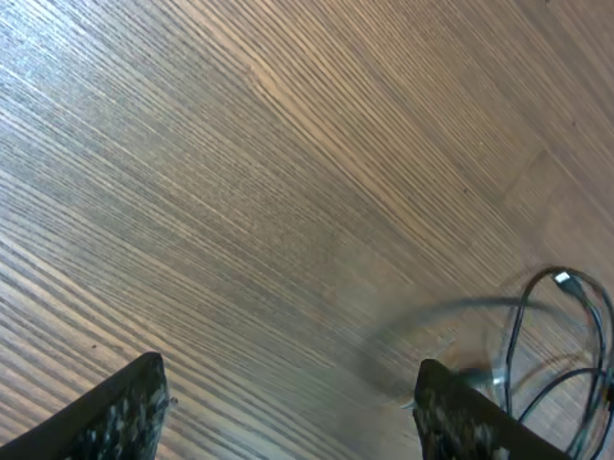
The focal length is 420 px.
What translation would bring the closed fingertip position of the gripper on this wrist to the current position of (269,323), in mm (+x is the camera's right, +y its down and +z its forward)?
(-17, 16, 126)

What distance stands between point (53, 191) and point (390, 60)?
175mm

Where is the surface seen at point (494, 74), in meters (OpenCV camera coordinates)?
(0.108, -0.090, 0.241)

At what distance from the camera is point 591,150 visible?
276 mm

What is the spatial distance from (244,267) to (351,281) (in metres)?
0.06

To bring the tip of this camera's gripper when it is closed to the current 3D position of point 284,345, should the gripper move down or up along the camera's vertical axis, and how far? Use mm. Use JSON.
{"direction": "down", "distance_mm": 29}

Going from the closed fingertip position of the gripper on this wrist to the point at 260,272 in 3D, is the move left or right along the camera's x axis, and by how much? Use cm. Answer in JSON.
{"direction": "left", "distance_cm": 2.1}

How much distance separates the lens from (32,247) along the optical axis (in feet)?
0.58

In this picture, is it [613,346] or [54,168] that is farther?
[613,346]

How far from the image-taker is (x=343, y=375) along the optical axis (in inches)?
9.53

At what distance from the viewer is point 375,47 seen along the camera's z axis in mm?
214

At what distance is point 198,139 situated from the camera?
0.634ft

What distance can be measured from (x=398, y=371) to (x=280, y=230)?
0.386 ft

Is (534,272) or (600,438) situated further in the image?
(600,438)

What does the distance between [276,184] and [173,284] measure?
0.07 m

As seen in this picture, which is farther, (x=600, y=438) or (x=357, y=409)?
(x=600, y=438)

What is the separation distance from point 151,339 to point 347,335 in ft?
0.35

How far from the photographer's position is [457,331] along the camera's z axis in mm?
265

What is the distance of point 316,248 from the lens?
22.2 cm

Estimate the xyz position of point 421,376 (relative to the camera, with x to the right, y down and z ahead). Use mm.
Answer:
(26, 33, 94)

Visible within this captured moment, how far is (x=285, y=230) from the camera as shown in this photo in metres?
0.21

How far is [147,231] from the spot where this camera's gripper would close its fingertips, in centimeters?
12.5

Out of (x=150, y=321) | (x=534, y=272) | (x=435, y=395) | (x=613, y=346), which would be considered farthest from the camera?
(x=613, y=346)

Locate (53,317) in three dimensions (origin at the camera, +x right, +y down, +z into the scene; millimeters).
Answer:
(-116, 40, 185)

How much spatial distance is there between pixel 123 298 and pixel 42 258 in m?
0.04

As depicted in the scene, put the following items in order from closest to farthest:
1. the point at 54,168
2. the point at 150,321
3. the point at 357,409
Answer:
1. the point at 54,168
2. the point at 150,321
3. the point at 357,409

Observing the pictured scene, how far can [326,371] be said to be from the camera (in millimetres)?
238
